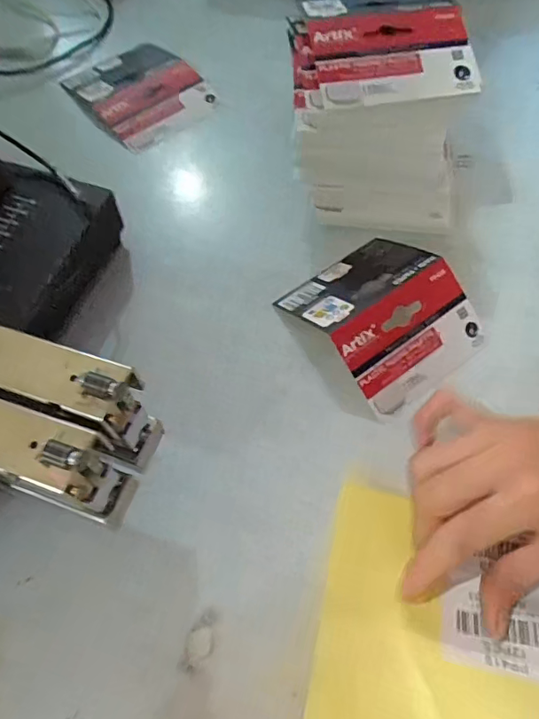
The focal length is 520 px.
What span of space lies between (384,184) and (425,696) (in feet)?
1.01

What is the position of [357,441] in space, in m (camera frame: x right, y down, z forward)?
(0.053, 0.050, 0.313)

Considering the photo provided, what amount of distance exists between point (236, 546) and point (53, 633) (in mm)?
103

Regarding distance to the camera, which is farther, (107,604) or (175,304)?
(175,304)

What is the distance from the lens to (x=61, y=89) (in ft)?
1.57

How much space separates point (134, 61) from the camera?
0.48 metres

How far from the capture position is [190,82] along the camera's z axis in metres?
0.48

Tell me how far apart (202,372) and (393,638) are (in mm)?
187

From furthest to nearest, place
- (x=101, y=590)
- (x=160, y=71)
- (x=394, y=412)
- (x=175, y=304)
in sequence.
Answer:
(x=160, y=71)
(x=175, y=304)
(x=394, y=412)
(x=101, y=590)

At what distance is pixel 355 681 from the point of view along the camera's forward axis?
0.738 ft

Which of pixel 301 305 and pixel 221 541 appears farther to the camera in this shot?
pixel 301 305

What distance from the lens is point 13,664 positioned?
260 millimetres

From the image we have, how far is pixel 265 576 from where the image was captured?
0.28 metres

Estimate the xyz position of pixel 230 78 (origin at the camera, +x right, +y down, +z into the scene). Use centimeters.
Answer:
(-3.9, -27.7, 51.2)

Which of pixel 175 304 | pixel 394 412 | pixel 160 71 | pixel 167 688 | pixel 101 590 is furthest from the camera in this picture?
pixel 160 71

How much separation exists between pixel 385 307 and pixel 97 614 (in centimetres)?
24.1

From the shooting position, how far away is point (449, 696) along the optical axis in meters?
0.23

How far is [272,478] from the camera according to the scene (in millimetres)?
304

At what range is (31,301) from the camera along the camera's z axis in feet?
1.05

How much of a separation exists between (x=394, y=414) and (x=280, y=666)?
0.15m

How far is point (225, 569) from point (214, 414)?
0.301 feet

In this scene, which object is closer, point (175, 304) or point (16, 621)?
point (16, 621)

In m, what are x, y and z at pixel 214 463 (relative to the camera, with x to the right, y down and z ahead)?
(-0.033, 0.062, 0.310)
